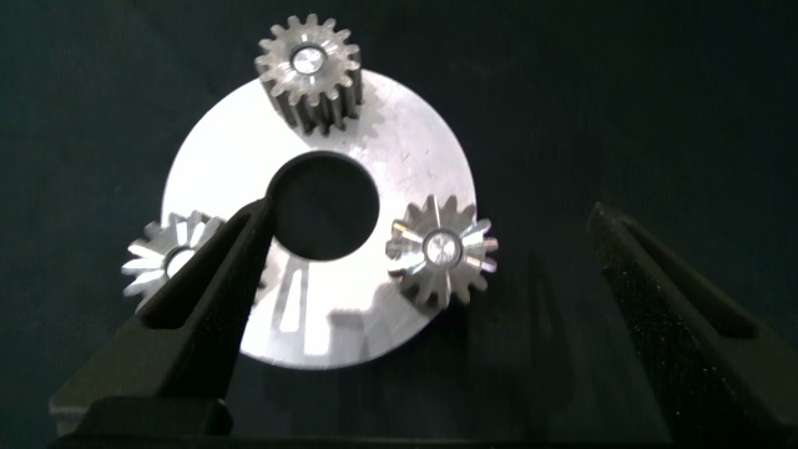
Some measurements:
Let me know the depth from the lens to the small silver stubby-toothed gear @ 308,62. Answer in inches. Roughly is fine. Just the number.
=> 6
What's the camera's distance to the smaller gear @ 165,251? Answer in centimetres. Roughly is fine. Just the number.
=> 14
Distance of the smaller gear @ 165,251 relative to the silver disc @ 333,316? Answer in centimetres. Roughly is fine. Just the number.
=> 7
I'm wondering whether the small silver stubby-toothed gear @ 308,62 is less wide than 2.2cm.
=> No.
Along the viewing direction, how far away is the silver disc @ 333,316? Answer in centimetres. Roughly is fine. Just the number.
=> 17
